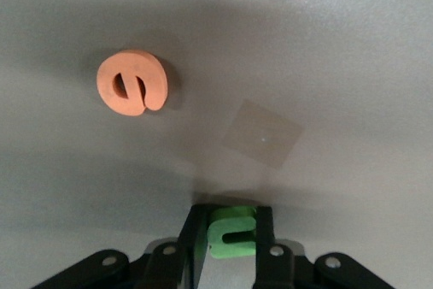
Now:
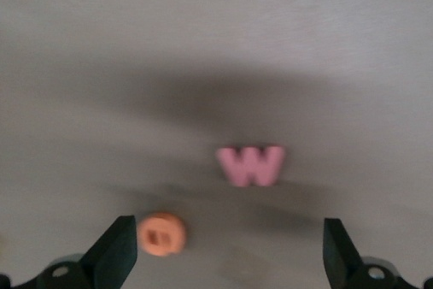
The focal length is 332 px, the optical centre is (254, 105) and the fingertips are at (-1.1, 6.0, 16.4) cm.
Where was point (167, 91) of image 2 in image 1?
out of view
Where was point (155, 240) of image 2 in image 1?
[122, 89]
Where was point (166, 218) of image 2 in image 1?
[140, 53]
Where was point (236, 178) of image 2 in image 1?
out of view
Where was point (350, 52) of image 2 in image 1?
out of view
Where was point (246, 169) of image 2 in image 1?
out of view
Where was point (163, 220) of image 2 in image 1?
[134, 55]
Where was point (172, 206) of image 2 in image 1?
[148, 38]
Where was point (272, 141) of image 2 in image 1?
out of view
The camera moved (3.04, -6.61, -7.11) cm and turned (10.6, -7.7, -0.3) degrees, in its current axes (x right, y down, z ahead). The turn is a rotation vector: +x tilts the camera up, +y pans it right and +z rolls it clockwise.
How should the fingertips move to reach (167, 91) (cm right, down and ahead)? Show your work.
In image 1: out of view, so can't triangulate
Depth by eye: about 19.9 cm
Right of the camera = (x - centre x) * depth / focal length = (167 - 254) * 19.9 / 332 = -5.2 cm
Down from the camera = (y - centre y) * depth / focal length = (91 - 105) * 19.9 / 332 = -0.8 cm
From the fingertips = (right, down, depth) - fingertips = (-5.2, -0.8, 19.9) - (-1.1, 6.0, 16.4) = (-4.1, -6.8, 3.5) cm
Between the fingers? no
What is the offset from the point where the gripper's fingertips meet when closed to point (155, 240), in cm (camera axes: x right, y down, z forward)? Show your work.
In image 1: (122, 89)
Lens distortion: small
Corrected for the turn = (122, 89) rotated by (-10.6, 7.7, 0.3) degrees = (171, 150)
Parallax in y = 150 - 240 = -90 px
Pixels from centre = 150 - 105 = 45 px
Depth = (focal length * move down - pixels from centre * move ahead) / parallax = (332 * (-6.61) - 45 * (-7.11)) / (-90) = (-2194.52 - (-319.95)) / (-90) = -1874.57 / (-90) = 20.8 cm
Right of the camera = (x - centre x) * depth / focal length = (155 - 254) * 20.8 / 332 = -6.2 cm
Down from the camera = (y - centre y) * depth / focal length = (240 - 105) * 20.8 / 332 = 8.5 cm
From the fingertips = (right, down, depth) - fingertips = (-6.2, 8.5, 20.8) - (-1.1, 6.0, 16.4) = (-5.1, 2.5, 4.4) cm
Between the fingers? no
